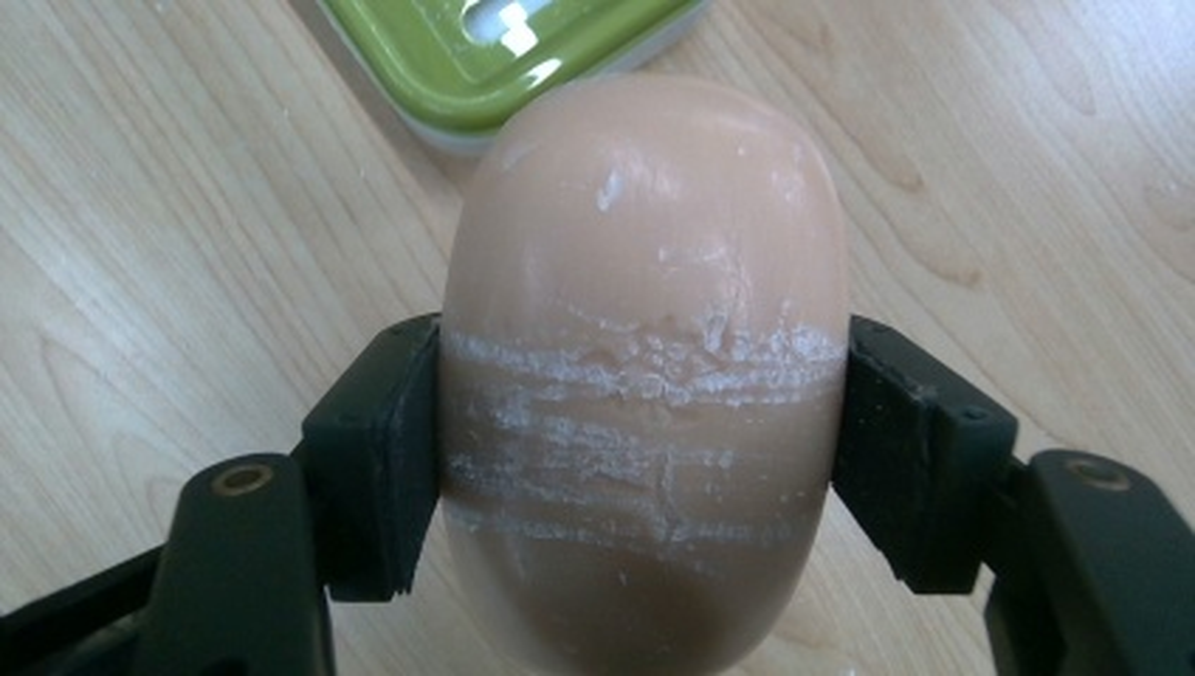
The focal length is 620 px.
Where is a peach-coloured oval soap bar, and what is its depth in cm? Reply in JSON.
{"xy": [644, 325], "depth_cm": 7.4}
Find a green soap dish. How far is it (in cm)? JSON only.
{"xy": [463, 57], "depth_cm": 14.2}
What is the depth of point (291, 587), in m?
0.053
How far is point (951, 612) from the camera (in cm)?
18.5
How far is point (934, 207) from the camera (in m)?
0.180
